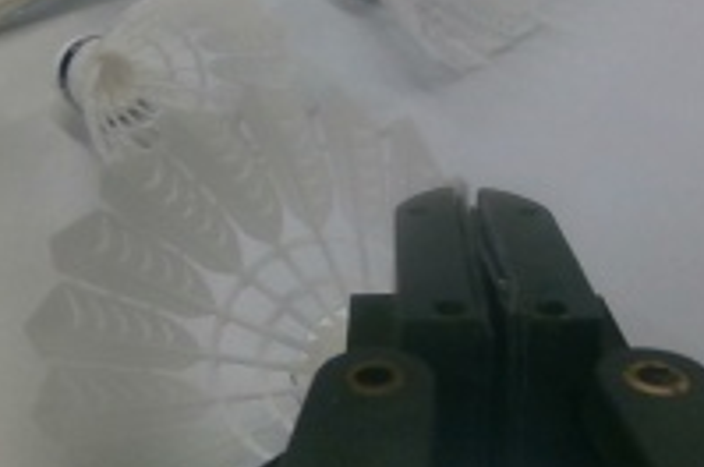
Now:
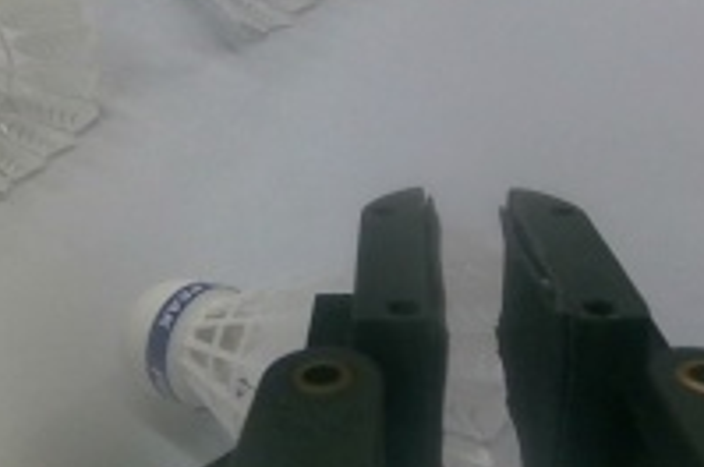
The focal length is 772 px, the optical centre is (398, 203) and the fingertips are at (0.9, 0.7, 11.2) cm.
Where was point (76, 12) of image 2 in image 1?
[277, 40]
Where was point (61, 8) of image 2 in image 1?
[263, 35]
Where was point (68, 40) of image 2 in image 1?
[265, 67]
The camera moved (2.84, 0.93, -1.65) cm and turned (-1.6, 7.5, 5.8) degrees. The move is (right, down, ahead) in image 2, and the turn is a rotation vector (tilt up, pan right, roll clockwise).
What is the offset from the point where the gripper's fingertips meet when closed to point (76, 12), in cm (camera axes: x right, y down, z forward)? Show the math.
Same point in image 1: (277, 40)
Lens distortion: small
Without the rotation = (277, 40) rotated by (1.6, -7.5, -5.8) degrees = (152, 31)
Shift in x = 152 - 76 = 76 px
Pixels from centre = 152 - 398 = -246 px
Depth = (focal length · move right - pixels from centre · move ahead) / shift = (772 · 2.84 - (-246) · (-1.65)) / 76 = (2192.48 - 405.9) / 76 = 1786.58 / 76 = 23.5 cm
Right of the camera = (x - centre x) · depth / focal length = (76 - 398) · 23.5 / 772 = -9.8 cm
Down from the camera = (y - centre y) · depth / focal length = (12 - 203) · 23.5 / 772 = -5.8 cm
Offset = (right, down, depth) - fingertips = (-9.8, -5.8, 23.5) - (0.9, 0.7, 11.2) = (-10.7, -6.5, 12.3) cm
Between the fingers? no
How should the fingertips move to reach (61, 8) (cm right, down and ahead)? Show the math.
Same point in image 1: (263, 35)
Lens distortion: small
Without the rotation = (263, 35) rotated by (1.6, -7.5, -5.8) degrees = (136, 27)
Shift in x = 136 - 61 = 75 px
Pixels from centre = 136 - 398 = -262 px
Depth = (focal length · move right - pixels from centre · move ahead) / shift = (772 · 2.84 - (-262) · (-1.65)) / 75 = (2192.48 - 432.3) / 75 = 1760.18 / 75 = 23.5 cm
Right of the camera = (x - centre x) · depth / focal length = (61 - 398) · 23.5 / 772 = -10.3 cm
Down from the camera = (y - centre y) · depth / focal length = (8 - 203) · 23.5 / 772 = -5.9 cm
Offset = (right, down, depth) - fingertips = (-10.3, -5.9, 23.5) - (0.9, 0.7, 11.2) = (-11.2, -6.6, 12.3) cm
Between the fingers? no
